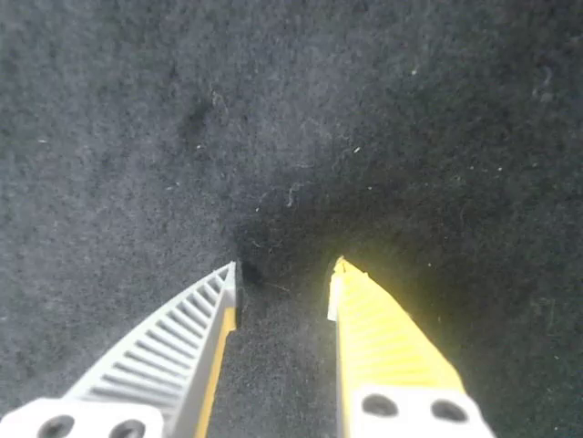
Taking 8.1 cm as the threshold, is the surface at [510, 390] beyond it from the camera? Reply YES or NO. YES
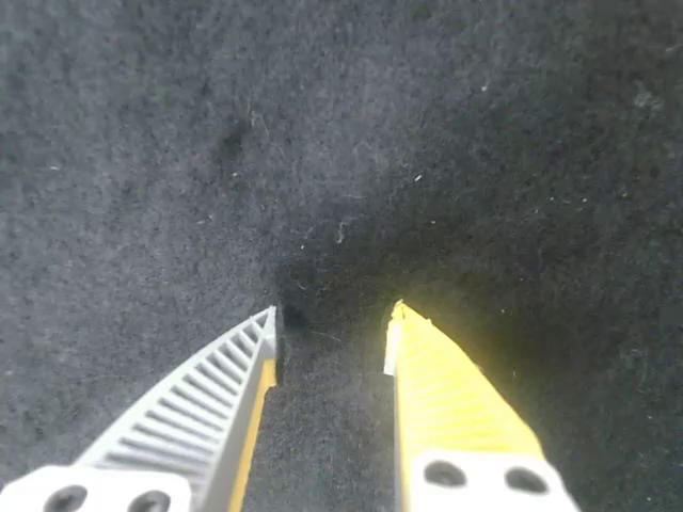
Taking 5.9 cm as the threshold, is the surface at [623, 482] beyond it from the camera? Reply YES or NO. YES
